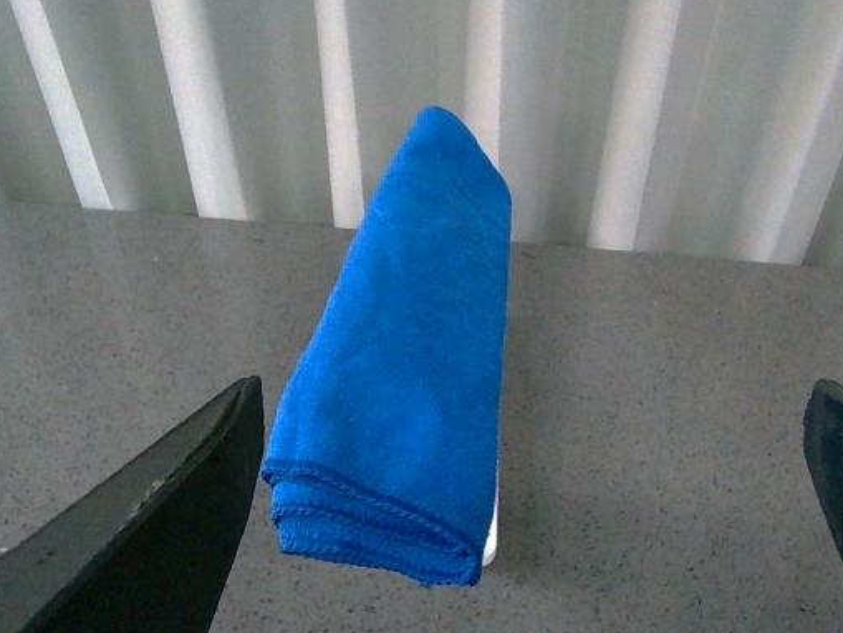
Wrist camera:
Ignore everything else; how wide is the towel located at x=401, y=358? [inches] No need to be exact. 4 in
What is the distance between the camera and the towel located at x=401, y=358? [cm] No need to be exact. 31 cm
